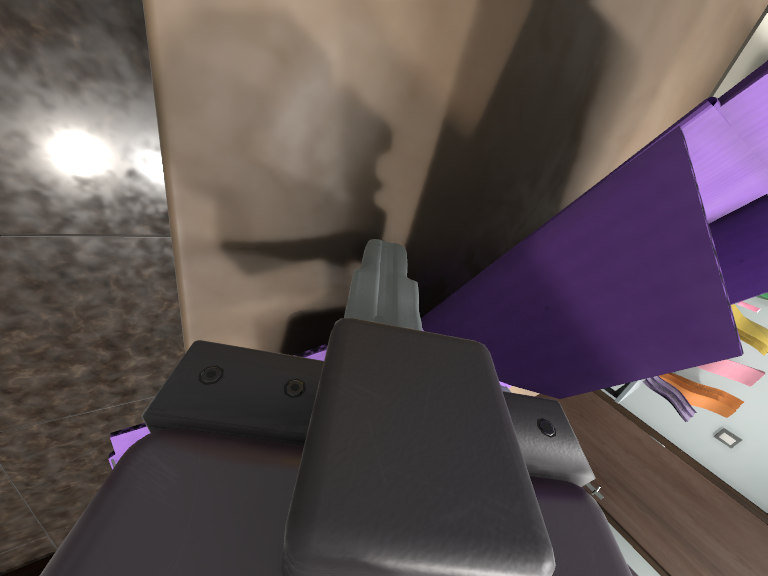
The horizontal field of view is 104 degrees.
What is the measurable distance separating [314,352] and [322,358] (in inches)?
0.59

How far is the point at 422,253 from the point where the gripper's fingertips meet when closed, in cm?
4.6

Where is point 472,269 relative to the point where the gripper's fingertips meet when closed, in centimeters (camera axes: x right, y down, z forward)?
(7.0, -0.2, 7.6)

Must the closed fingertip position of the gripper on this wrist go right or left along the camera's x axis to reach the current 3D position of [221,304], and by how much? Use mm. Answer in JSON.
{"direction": "left", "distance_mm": 75}

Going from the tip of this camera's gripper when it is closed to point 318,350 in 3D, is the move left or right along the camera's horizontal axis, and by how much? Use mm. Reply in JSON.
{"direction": "left", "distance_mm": 31}

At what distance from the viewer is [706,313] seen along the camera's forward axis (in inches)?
2.96

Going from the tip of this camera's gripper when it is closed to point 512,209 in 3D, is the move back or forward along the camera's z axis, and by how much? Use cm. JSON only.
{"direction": "forward", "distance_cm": 6.2}

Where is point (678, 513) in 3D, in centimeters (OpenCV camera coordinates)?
(199.6, 152.9, 202.3)

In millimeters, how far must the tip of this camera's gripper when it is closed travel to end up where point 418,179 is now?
50

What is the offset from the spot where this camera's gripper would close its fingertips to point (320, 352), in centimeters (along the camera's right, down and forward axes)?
(-3.1, 4.5, -0.8)

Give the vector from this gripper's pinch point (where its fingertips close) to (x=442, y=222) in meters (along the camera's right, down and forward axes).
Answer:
(0.038, -0.029, 0.031)

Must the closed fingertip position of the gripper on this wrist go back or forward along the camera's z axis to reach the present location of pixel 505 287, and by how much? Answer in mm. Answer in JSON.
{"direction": "back", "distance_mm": 36}

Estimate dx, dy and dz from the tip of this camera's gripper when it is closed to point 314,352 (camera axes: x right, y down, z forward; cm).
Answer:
(-3.3, 4.5, -0.9)

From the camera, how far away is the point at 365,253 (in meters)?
0.138

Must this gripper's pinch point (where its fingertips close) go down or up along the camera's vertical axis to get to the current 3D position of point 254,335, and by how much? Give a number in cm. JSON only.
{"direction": "down", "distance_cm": 3.8}

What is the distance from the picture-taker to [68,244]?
0.714 metres

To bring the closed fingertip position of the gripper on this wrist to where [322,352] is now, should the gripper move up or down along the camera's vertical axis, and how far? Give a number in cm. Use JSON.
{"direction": "down", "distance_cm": 4.5}

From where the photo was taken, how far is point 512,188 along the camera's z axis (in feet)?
0.679
